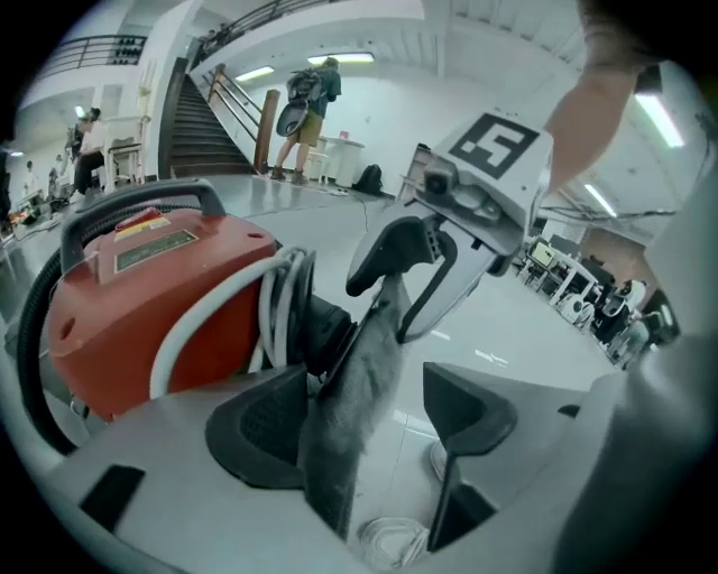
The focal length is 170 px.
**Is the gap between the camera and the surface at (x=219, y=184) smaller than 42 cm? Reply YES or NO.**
NO

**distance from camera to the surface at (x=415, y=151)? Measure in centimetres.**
221 cm

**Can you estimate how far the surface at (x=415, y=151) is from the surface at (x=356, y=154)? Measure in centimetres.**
95 cm

